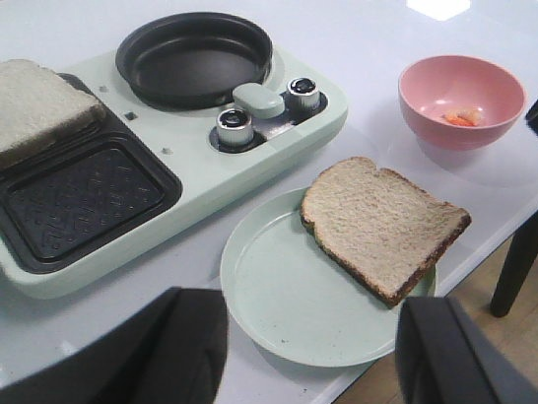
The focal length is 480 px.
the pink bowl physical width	13 cm
